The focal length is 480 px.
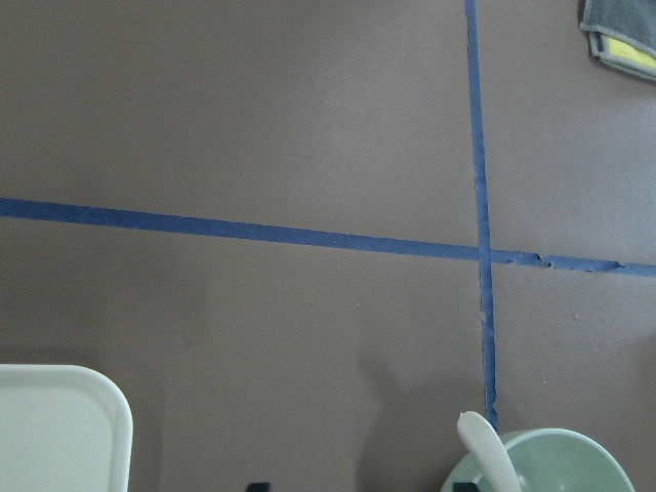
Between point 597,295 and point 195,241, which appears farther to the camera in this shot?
point 597,295

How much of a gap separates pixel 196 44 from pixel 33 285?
6.78 inches

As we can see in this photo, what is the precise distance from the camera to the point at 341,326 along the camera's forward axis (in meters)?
0.299

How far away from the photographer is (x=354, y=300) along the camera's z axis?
305 mm

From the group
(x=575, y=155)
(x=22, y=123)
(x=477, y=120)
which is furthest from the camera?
(x=575, y=155)

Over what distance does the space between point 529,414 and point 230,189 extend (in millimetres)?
255

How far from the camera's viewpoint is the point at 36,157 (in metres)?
0.259

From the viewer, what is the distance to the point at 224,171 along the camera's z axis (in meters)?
0.292

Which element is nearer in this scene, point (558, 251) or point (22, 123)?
point (22, 123)

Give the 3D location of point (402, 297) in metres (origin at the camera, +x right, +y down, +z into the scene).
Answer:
(0.049, 0.033, 0.316)

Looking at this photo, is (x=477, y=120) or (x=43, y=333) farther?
(x=477, y=120)

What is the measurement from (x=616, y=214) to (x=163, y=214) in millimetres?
354

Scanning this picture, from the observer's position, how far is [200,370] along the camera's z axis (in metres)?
0.267

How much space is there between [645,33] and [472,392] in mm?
370

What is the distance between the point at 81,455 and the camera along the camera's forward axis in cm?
23.9

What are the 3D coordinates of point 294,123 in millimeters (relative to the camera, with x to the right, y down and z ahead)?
(-22, -82, 313)

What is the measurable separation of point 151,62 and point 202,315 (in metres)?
0.157

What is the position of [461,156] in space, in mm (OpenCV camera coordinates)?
(99, -68, 352)

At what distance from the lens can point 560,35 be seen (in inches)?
16.11

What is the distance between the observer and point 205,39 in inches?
11.92

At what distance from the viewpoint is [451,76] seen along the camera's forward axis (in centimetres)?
36.2

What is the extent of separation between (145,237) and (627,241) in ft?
1.221

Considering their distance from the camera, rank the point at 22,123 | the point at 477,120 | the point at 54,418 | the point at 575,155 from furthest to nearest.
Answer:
1. the point at 575,155
2. the point at 477,120
3. the point at 22,123
4. the point at 54,418
